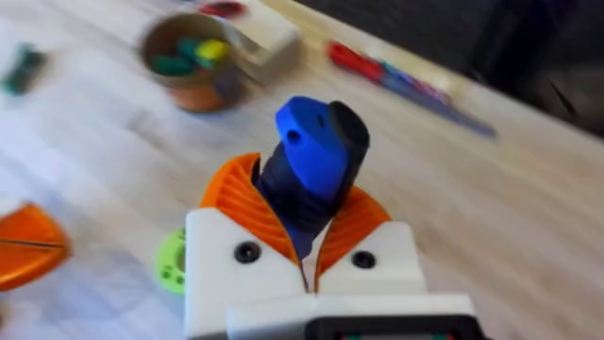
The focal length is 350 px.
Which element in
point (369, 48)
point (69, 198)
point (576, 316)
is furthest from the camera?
point (369, 48)

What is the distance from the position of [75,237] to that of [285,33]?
1.478 feet

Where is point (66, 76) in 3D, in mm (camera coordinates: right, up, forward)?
(-435, 161, 625)

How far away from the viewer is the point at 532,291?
0.449 meters

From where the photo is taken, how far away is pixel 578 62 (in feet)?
5.350

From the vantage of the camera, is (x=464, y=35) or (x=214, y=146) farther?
(x=464, y=35)

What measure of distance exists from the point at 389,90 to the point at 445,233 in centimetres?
26.3

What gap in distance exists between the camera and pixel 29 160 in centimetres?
53.9

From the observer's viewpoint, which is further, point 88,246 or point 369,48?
point 369,48

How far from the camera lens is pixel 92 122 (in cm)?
57.4

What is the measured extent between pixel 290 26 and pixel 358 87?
0.158 m

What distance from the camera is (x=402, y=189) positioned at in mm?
519

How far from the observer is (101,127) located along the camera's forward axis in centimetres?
56.9

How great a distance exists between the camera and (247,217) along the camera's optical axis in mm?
157

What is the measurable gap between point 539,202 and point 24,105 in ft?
2.782

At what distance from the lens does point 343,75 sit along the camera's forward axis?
2.049 feet

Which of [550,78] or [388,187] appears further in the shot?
[550,78]

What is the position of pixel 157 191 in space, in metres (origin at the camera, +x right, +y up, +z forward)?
(-0.222, -0.039, 0.514)

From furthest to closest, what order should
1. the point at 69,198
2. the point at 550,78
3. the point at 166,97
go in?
1. the point at 550,78
2. the point at 166,97
3. the point at 69,198

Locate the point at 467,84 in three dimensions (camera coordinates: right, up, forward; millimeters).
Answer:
(285, 142, 608)

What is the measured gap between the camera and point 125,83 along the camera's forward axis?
616 mm

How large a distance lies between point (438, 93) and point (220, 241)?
1.711 ft

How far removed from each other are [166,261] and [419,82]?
475mm
